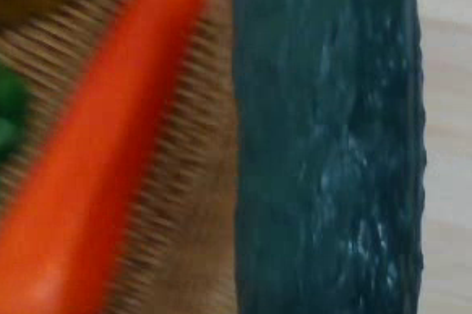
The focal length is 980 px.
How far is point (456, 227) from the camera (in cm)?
34.4
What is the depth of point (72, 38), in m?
0.391
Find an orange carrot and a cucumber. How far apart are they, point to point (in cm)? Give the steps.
Orange carrot: pixel (57, 246), depth ≈ 32.7 cm
Cucumber: pixel (326, 65), depth ≈ 16.7 cm
Gap across the image ≈ 6.9 cm
Depth gap = 32.7 - 16.7 = 16.0 cm
Distance = sqrt(gap across the image^2 + depth gap^2) = sqrt(6.9^2 + 16.0^2) = 17.4 cm
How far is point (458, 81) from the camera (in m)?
0.355
